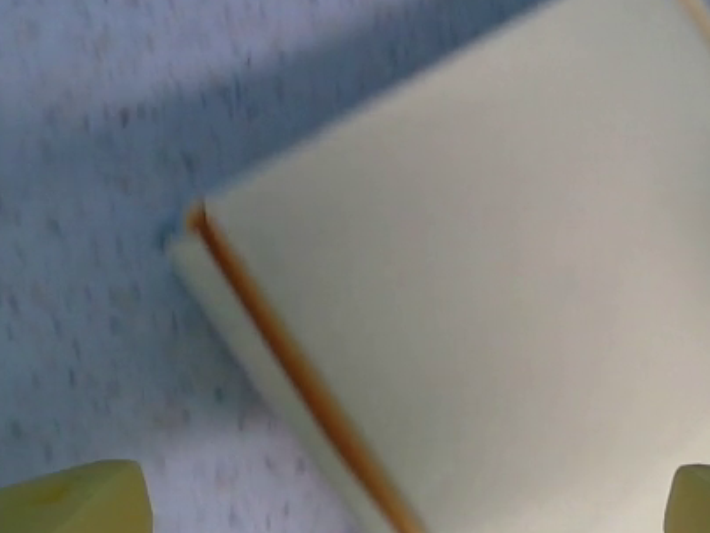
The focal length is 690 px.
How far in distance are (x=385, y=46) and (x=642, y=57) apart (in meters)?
0.071

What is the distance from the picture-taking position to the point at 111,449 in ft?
0.528

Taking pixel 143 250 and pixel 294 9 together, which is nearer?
pixel 143 250

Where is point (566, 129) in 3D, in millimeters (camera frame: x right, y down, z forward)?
(50, -32, 157)

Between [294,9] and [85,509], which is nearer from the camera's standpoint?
[85,509]

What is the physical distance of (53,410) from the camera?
0.521 ft

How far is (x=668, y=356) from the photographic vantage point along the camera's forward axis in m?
0.152

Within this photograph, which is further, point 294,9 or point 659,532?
point 294,9

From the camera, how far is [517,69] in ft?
0.516

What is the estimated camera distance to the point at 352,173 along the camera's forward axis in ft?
0.464

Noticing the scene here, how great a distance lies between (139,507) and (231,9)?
0.136 m

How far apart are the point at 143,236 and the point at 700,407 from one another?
137mm

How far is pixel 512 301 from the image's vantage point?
0.477 ft

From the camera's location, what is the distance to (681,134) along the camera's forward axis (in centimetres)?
16.6

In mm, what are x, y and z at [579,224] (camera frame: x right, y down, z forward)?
(51, -10, 152)

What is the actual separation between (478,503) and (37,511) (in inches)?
3.39

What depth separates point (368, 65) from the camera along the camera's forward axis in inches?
7.68

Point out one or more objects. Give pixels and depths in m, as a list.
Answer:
- paper box (538, 336): 0.145 m
- speckled table (11, 37): 0.168 m
